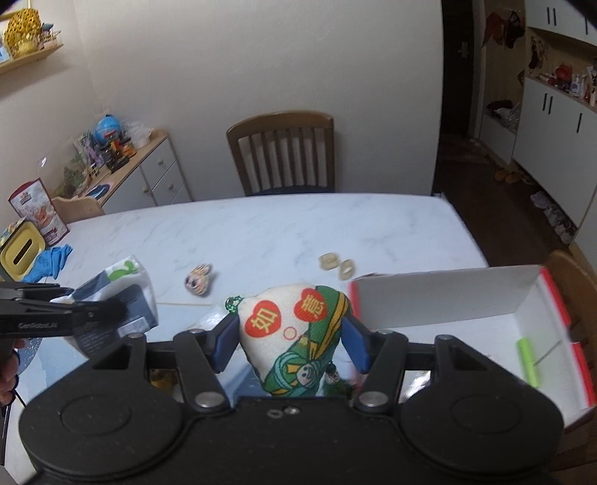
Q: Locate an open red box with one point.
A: 466,294
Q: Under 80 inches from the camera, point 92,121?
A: Yes.
